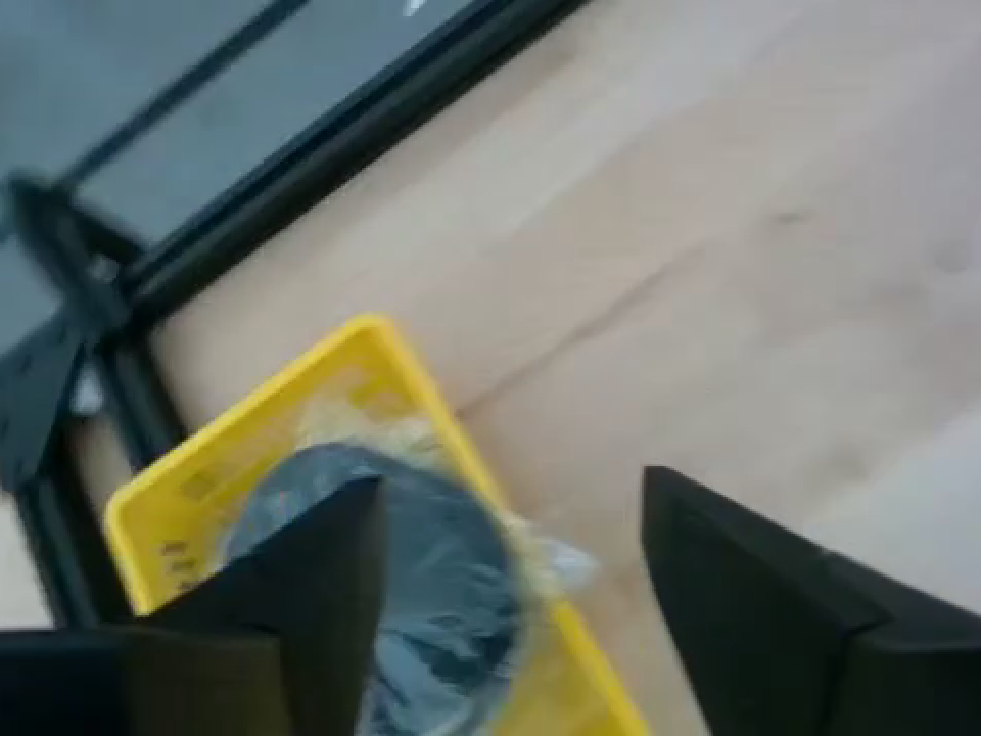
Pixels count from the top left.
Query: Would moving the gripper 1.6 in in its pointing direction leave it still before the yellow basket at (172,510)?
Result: Yes.
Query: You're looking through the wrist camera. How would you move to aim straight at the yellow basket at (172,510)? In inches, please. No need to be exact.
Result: Left 4 in; down 2 in.
